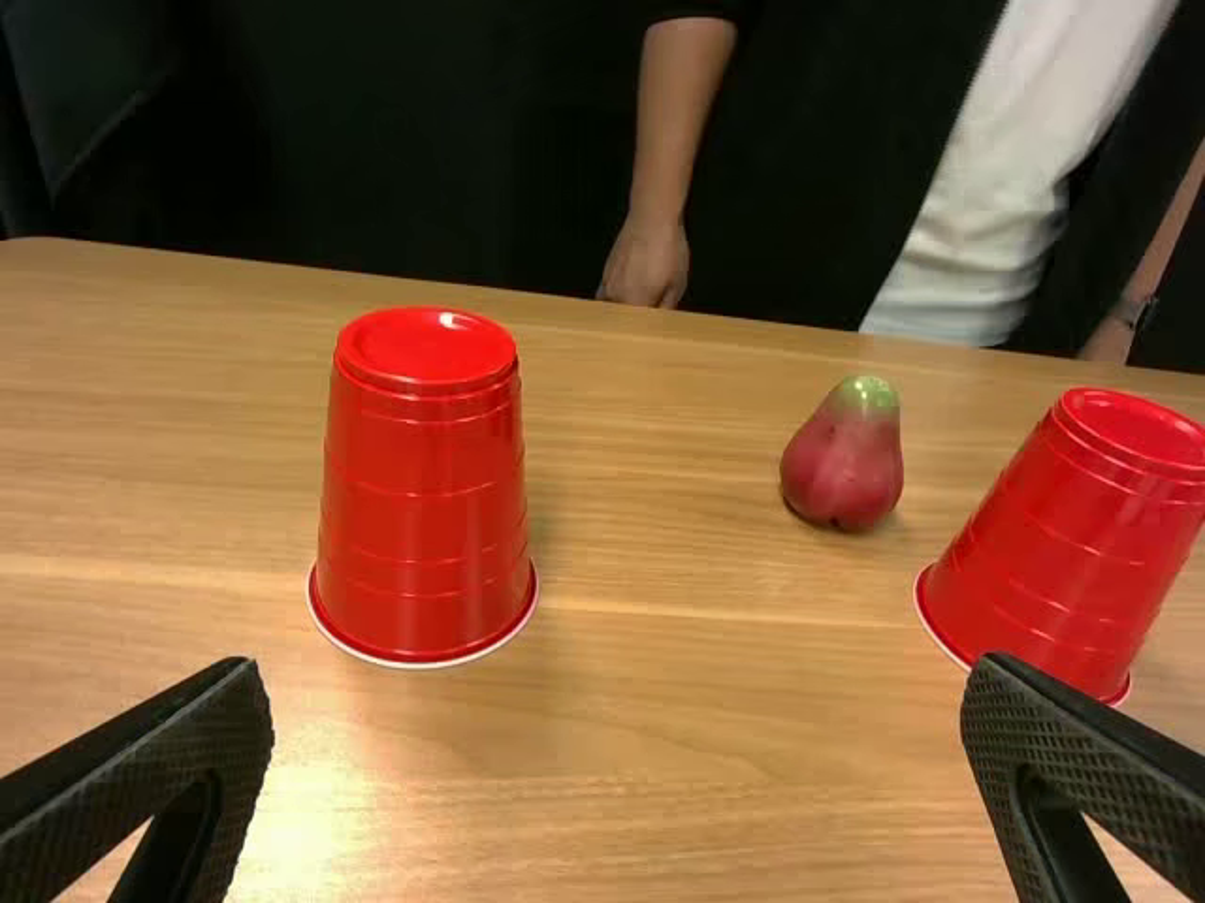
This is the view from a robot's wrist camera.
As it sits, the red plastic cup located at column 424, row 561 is 11.4 centimeters tall.
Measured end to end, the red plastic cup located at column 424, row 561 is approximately 13.6 centimeters.
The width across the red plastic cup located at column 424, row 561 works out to 7.1 centimeters.
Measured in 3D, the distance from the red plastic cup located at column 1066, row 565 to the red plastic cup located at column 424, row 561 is 25.7 centimeters.
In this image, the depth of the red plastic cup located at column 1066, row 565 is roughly 30.0 centimeters.
